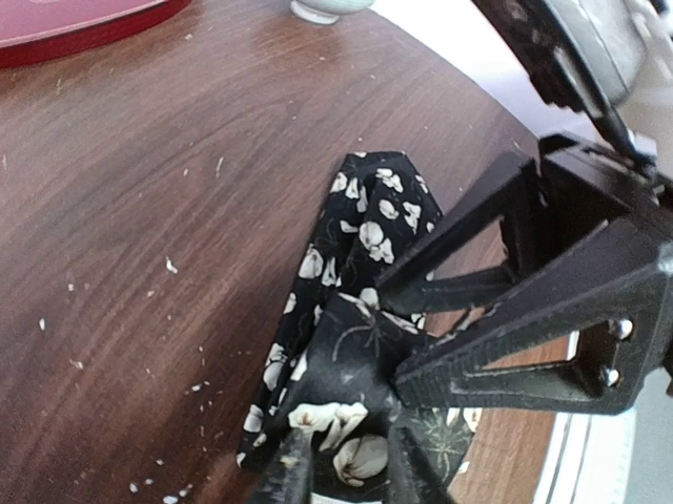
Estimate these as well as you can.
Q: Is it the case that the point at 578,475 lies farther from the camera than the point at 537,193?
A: yes
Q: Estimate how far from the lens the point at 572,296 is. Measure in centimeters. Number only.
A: 6.9
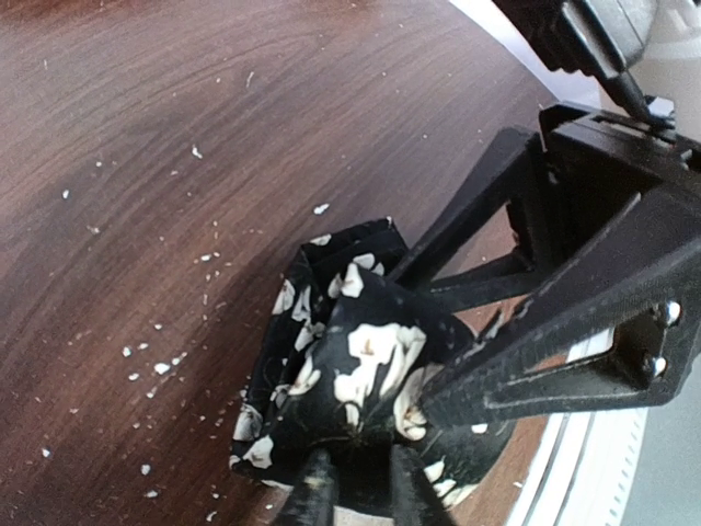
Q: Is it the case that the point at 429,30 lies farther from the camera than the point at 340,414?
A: yes
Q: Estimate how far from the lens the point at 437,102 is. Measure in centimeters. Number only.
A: 25.6
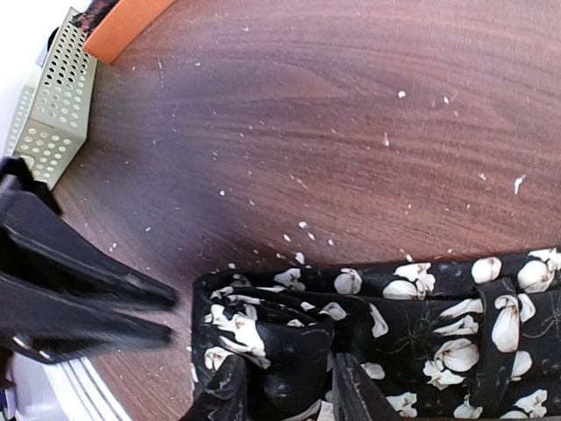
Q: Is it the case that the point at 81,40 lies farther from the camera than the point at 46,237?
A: yes
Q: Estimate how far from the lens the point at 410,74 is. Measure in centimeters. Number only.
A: 12.5
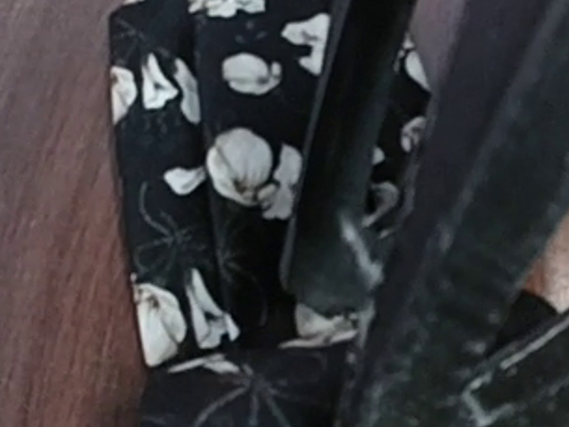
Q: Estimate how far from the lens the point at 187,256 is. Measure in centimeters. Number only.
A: 12.7
